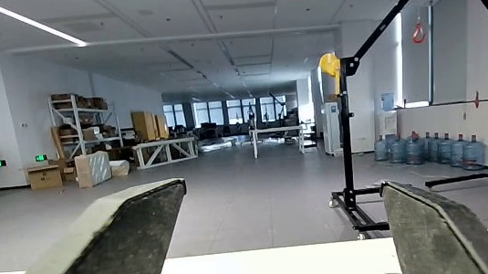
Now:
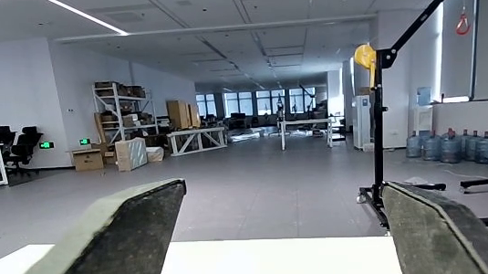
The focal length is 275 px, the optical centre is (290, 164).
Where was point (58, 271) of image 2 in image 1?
on the gripper
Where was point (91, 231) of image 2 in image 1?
on the gripper
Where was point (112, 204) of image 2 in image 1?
on the gripper
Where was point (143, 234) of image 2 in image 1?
on the gripper
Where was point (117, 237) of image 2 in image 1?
on the gripper
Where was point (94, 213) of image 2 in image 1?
on the gripper
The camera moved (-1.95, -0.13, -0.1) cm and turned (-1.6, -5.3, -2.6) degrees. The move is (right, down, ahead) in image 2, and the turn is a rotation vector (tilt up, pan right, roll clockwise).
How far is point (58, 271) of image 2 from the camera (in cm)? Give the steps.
In image 1: it moves with the camera, so can't triangulate
Depth ~ 5.2 cm
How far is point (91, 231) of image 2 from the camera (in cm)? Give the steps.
In image 1: it moves with the camera, so can't triangulate
Depth ~ 6.0 cm
